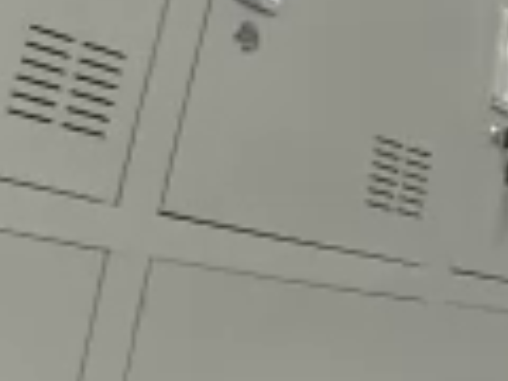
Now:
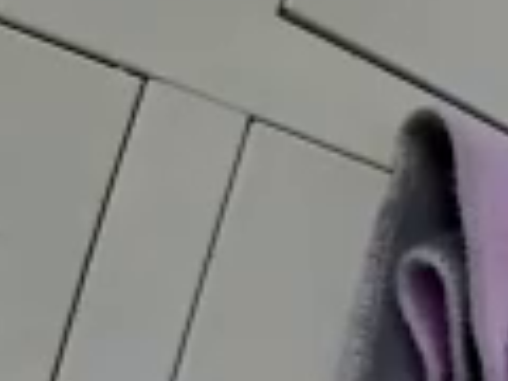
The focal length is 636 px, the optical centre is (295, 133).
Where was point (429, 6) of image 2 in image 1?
[234, 190]
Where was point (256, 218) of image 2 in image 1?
[157, 295]
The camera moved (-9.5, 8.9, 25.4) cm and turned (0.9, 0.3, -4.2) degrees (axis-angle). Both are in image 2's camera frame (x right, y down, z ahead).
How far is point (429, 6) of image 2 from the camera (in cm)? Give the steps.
Match in image 1: (234, 190)
Lens distortion: small
Without the rotation = (234, 190) rotated by (-0.9, -0.3, 4.2) degrees = (226, 195)
Parallax in x = 226 - 429 = -203 px
Pixels from centre = 226 - 295 = -69 px
Depth = (focal length * move right - pixels from centre * move ahead) / parallax = (636 * (-9.5) - (-69) * 25.4) / (-203) = (-6042 - (-1752.6)) / (-203) = -4289.4 / (-203) = 21.1 cm
